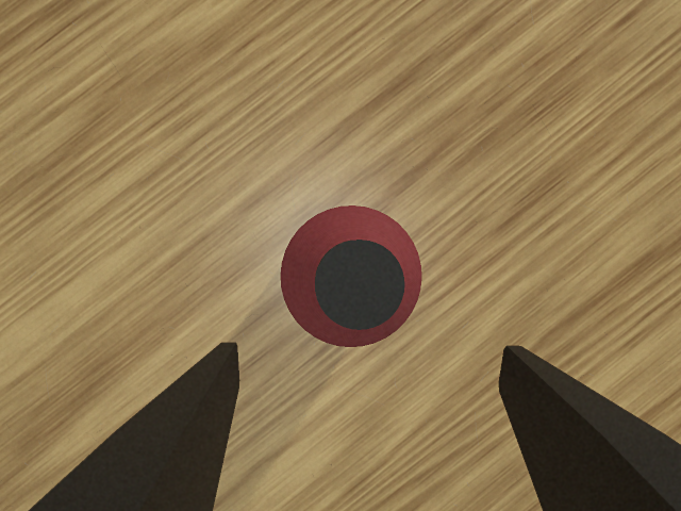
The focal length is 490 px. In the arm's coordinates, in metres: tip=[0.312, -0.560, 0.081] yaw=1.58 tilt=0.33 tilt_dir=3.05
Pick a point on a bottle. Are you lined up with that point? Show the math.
Bottle: pixel (351, 276)
Going straight down, the gripper lands at: (351, 322)
Error right in the image ≈ -0.001 m
Error up in the image ≈ 0.018 m
Image right, in the arm's axes = (cos(yaw), sin(yaw)) = (cos(1.58), sin(1.58)) = (-0.009, 1.000)
Image up, in the arm's axes = (-sin(yaw), cos(yaw)) = (-1.000, -0.009)
Move = error right × image right + error up × image up = -0.001 × (-0.009, 1.000) + 0.018 × (-1.000, -0.009) = (-0.018, -0.001) m
Target = tip + move = (0.312, -0.560) + (-0.018, -0.001) = (0.294, -0.561) m
Length of the move = √((-0.018)² + (-0.001)²) = 0.018 m
Lined up (within 0.02 m)? 0.018 < 0.02, so yes
